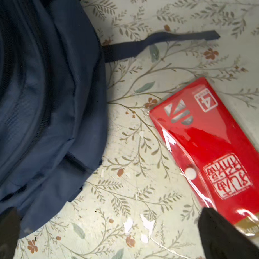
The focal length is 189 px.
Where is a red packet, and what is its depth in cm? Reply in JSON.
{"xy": [225, 150], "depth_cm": 20.9}
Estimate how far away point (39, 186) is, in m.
0.220
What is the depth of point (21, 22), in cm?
18.9
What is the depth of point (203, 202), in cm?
20.8
